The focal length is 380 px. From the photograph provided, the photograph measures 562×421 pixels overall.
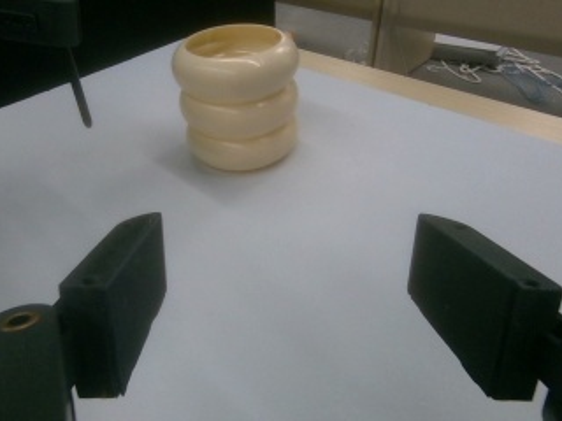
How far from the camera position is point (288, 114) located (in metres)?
0.32

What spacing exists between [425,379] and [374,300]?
0.168 ft

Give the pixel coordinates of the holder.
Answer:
(236,95)

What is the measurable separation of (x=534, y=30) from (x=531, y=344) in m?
1.66

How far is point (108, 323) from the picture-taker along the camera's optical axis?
6.5 centimetres

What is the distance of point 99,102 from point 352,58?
1896mm

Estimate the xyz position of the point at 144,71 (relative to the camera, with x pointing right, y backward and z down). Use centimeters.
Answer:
(-18.4, -50.2, -18.9)

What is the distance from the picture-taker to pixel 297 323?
0.744ft

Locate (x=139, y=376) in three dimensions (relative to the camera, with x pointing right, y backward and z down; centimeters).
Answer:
(-7.7, -20.3, 9.1)

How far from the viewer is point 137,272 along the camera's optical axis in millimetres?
79

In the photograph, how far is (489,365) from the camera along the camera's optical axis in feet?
0.26

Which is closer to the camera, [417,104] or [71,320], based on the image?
[71,320]

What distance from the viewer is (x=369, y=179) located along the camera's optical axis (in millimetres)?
326

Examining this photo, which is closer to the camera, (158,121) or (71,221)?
(71,221)

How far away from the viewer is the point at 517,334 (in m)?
0.07

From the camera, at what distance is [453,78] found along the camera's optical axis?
198.0 cm

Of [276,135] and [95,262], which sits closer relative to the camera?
[95,262]

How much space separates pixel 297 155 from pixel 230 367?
206 millimetres
